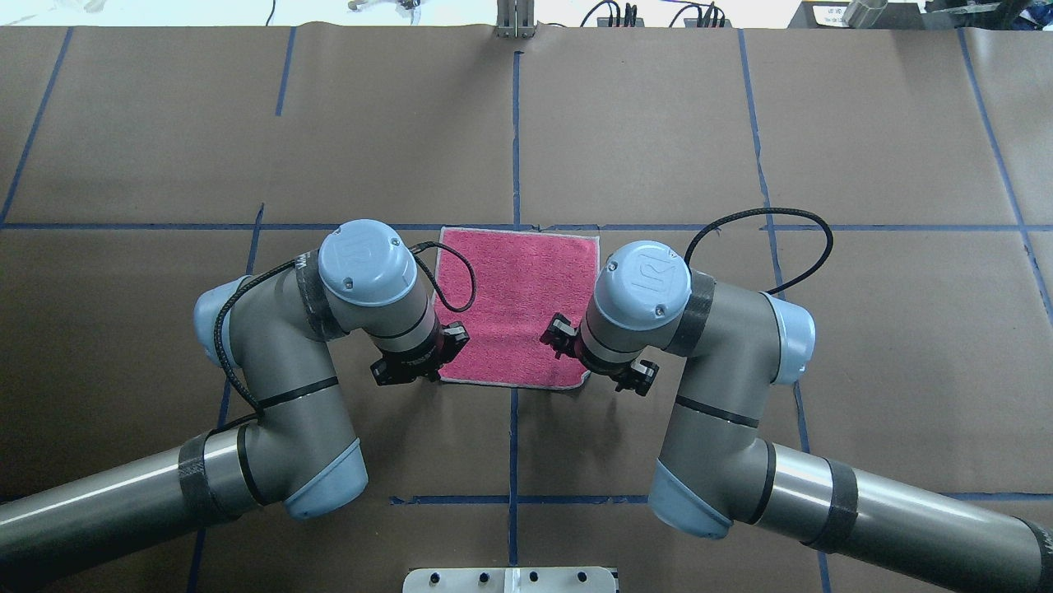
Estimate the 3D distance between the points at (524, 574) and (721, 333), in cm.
41.4
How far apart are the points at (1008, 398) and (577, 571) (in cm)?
65.8
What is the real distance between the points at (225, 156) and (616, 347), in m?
0.738
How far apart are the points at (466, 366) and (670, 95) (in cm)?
57.8
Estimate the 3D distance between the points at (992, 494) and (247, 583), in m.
0.972
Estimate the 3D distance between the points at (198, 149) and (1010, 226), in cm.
129.9
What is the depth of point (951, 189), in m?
0.932
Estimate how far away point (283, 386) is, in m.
0.496
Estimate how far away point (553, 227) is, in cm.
89.7
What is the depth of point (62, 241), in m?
0.884
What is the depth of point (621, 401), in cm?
80.0
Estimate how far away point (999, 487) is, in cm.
76.7
